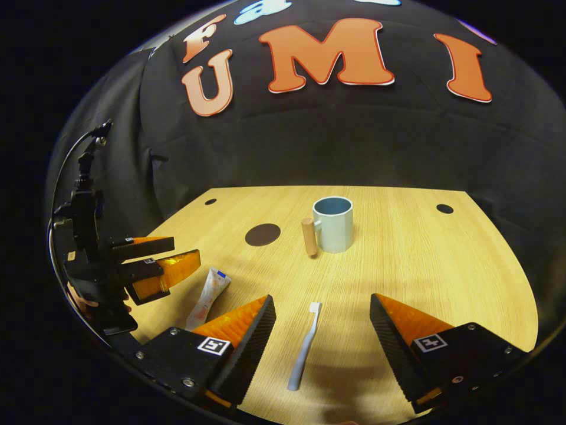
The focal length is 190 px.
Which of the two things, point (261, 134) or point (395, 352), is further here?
point (261, 134)

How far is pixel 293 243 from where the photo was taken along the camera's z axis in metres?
0.42

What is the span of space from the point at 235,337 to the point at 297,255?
0.31 metres

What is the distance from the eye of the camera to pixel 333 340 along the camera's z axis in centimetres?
20.0

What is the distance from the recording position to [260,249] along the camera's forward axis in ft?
1.40

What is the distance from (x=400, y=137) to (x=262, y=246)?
503 mm

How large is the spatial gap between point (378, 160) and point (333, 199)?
0.27 meters

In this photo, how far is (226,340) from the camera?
7.9 cm

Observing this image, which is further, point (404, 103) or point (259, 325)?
point (404, 103)

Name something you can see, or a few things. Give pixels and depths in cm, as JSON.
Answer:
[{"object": "toothbrush", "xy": [304, 347], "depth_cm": 19.8}]

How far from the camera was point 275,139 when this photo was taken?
597mm

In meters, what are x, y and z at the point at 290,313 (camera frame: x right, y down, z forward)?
(0.005, 0.180, 0.261)

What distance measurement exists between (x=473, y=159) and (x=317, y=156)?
52.4 cm

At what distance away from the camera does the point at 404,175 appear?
19.73 inches

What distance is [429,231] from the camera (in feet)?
1.13

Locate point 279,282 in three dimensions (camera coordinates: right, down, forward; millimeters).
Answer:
(-10, 145, 326)

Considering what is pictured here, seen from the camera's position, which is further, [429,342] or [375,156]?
[375,156]

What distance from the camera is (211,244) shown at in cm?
48.7
